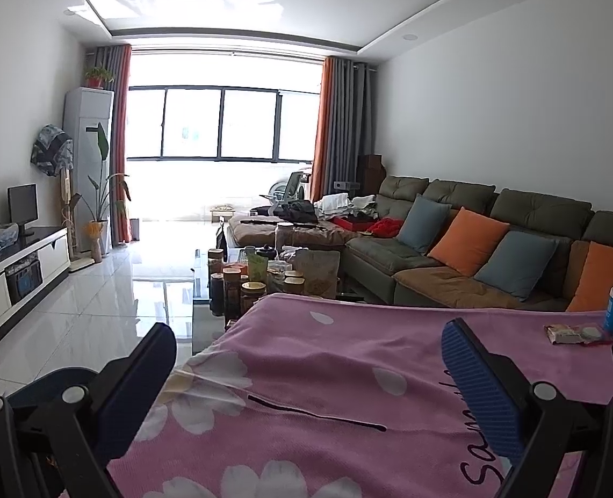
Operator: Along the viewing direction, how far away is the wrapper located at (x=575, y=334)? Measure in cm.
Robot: 32.9 centimetres
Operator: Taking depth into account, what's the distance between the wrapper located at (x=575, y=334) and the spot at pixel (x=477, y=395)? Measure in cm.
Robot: 41.1 centimetres
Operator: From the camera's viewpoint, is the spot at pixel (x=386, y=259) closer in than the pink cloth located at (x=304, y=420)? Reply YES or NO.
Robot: NO
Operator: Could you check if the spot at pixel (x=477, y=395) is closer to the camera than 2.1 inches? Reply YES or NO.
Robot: NO
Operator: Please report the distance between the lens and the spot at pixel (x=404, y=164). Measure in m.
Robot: 3.098 metres
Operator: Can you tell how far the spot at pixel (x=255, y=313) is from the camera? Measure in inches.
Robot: 16.5 inches
